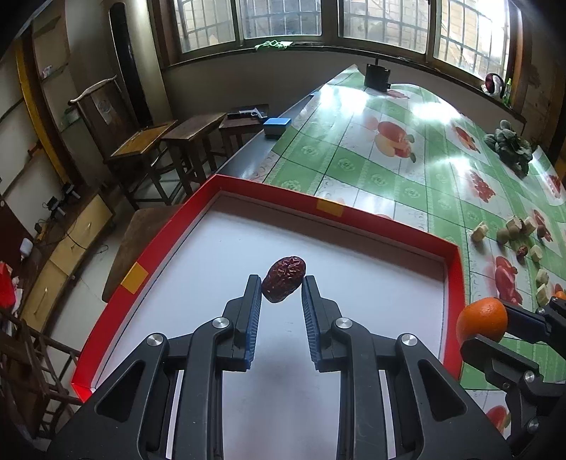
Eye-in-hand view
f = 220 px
Is the point at (x=153, y=153) located more distant from the camera compared to the point at (x=163, y=299)?
Yes.
Is the point at (x=310, y=260) located more distant from the camera compared to the point at (x=342, y=168)?
No.
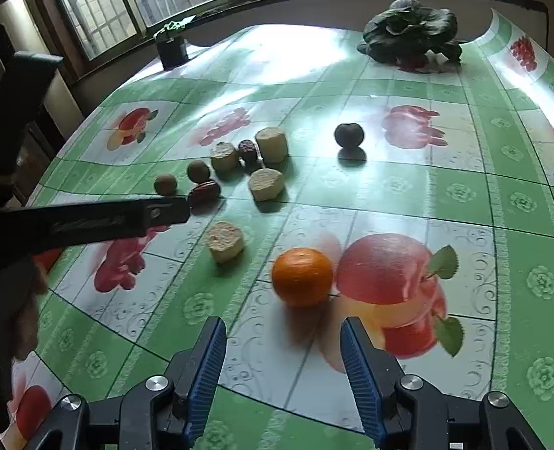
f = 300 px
Is the point at (x=117, y=205) located more distant from the camera compared to the point at (x=269, y=129)?
No.
Is the point at (x=437, y=151) located more distant from the camera compared to the point at (x=186, y=30)?
No.
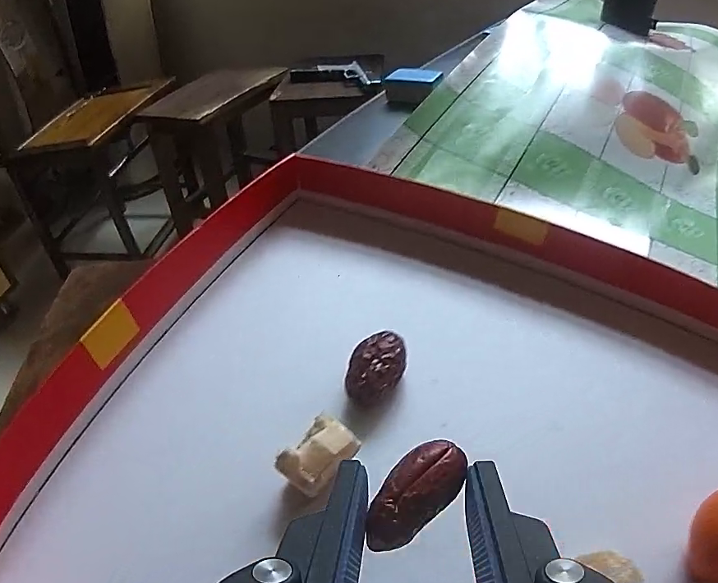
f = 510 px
Is the point at (x=686, y=207) located more distant from the camera compared to the point at (x=20, y=560)?
Yes.
Is the point at (x=235, y=400) located more distant from the camera compared to the point at (x=119, y=551)?
Yes.
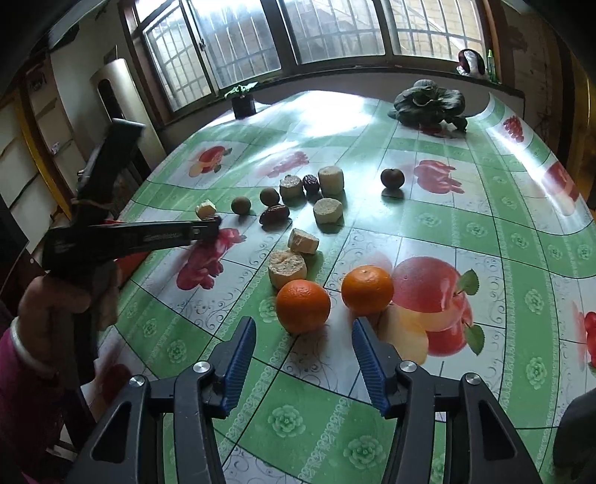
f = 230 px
Is the point at (x=446, y=329) located more distant from the camera compared to the point at (x=174, y=237)?
No.
Is the point at (x=149, y=151) located more distant from the camera compared to the point at (x=288, y=102)?
Yes.
